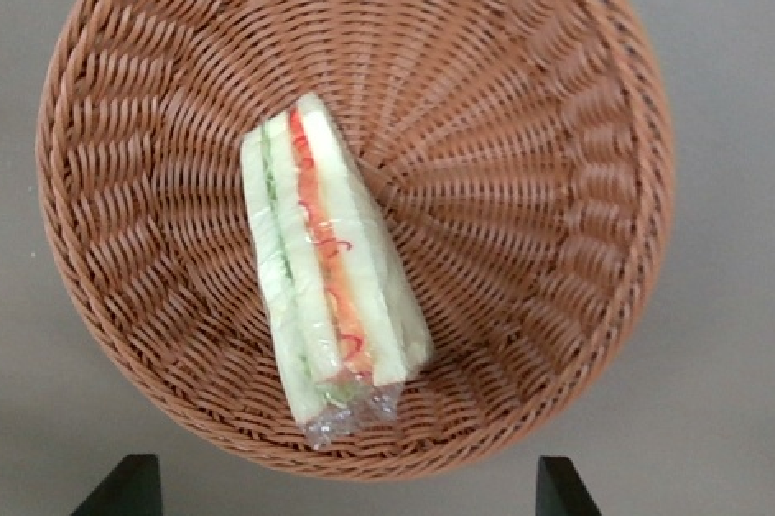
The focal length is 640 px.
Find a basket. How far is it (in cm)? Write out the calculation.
Location: (479, 59)
Edges: (38, 169), (672, 169)
Size in pixels = 672 - 38 = 634 px
Physical size ~ 28.9 cm
Depth = focal length * physical size / size in pixels = 640 * 28.9 / 634 = 29.2 cm
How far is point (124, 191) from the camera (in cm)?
32.5
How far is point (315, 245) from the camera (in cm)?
26.7
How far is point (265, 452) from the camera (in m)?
0.330
